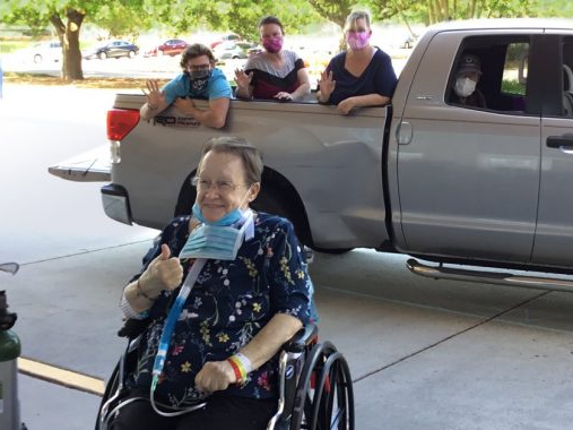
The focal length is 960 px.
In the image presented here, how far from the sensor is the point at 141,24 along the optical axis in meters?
47.6

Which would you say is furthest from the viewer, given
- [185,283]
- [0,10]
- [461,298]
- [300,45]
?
[300,45]

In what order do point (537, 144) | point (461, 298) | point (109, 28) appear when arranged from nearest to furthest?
point (537, 144), point (461, 298), point (109, 28)

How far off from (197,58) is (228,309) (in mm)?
3497

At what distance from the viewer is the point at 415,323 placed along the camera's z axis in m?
5.79

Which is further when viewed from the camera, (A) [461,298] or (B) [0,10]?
(B) [0,10]

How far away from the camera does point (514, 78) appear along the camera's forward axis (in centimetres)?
603

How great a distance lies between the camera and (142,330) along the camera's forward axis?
322 cm

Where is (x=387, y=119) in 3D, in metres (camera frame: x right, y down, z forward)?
(0.61, -0.58, 5.76)

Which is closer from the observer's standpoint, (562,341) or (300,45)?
(562,341)

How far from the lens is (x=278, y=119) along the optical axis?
6044mm

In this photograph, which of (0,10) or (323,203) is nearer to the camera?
(323,203)

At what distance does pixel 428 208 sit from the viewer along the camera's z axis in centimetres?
566

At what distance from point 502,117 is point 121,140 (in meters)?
2.55

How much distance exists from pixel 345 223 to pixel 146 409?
3119mm

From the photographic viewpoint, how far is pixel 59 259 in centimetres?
747

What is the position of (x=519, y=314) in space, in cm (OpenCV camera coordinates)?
(146, 62, 596)

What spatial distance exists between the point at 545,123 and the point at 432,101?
0.69 metres

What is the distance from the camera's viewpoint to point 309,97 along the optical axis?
7.28 m

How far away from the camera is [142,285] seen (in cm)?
304

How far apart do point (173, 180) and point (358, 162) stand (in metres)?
1.29

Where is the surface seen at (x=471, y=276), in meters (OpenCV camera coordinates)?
(1.09, 0.36, 5.60)

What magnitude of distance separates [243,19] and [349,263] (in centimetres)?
3497
